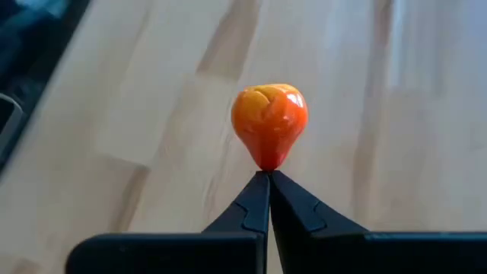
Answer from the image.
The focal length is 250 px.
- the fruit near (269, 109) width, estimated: 3 centimeters.
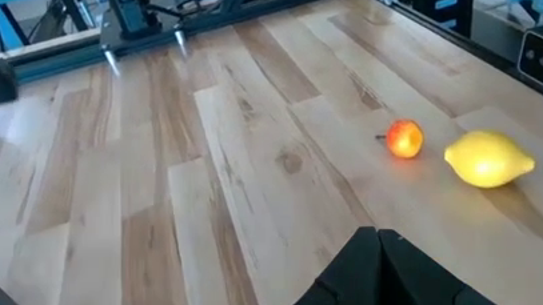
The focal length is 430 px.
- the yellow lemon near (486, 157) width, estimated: 4 centimeters.
